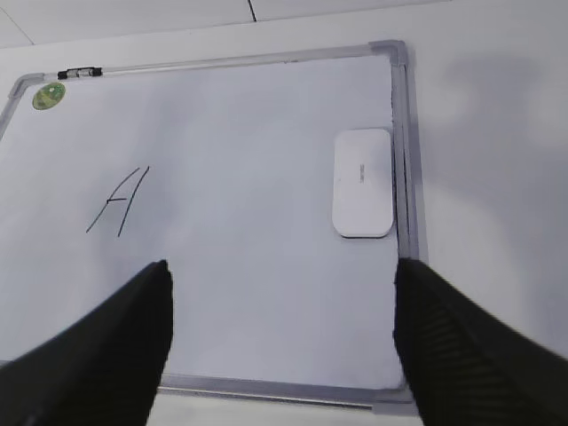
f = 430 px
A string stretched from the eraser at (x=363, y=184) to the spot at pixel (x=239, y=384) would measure 233 millimetres.
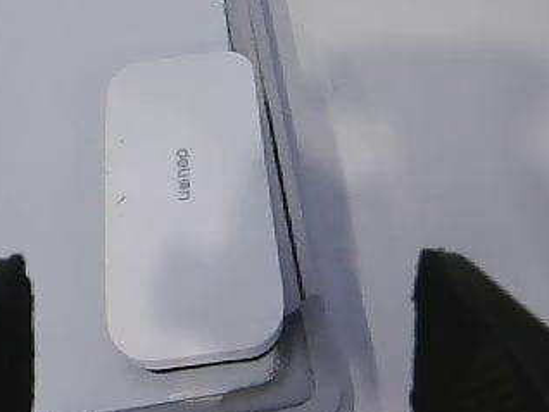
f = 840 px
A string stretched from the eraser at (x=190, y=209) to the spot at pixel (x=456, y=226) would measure 100 millimetres.
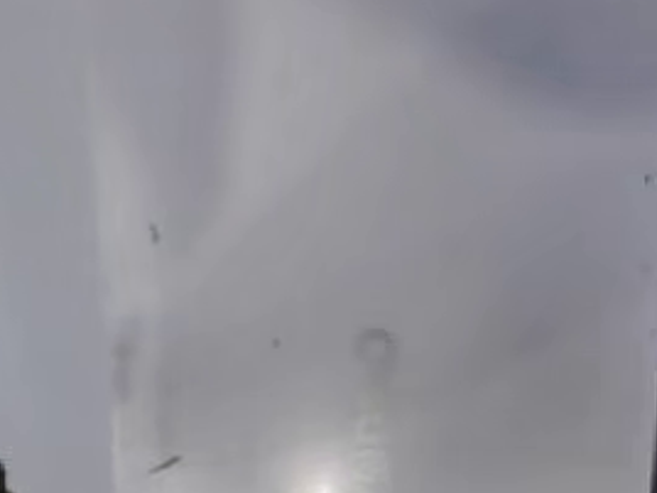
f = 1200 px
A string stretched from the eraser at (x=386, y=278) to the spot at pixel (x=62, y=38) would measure 58 millimetres.
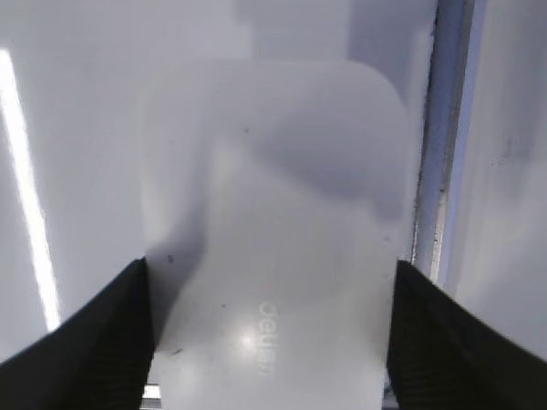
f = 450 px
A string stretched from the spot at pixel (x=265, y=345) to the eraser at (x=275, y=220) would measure 33 millimetres.
